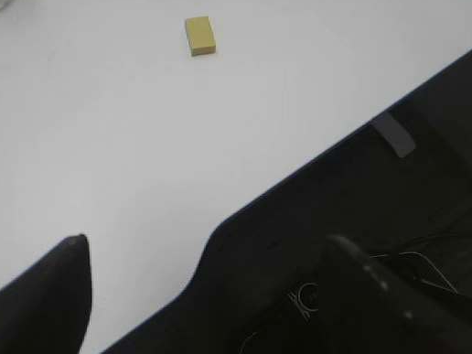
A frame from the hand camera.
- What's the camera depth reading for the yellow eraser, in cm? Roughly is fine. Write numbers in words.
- thirty-eight centimetres
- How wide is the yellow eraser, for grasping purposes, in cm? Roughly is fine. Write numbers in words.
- two centimetres
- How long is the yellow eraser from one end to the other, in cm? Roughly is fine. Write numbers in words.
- three centimetres
